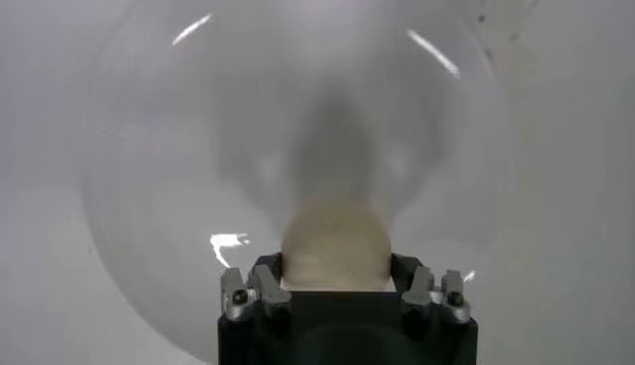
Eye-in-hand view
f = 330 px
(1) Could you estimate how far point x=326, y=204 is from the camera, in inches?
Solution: 9.1in.
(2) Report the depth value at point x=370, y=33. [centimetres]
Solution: It's about 24.7cm away.
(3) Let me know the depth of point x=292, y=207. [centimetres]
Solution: Depth: 25.8cm.
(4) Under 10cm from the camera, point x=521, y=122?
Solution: No.
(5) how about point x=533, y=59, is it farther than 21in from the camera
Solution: No.
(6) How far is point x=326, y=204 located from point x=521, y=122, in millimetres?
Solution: I get 179mm.
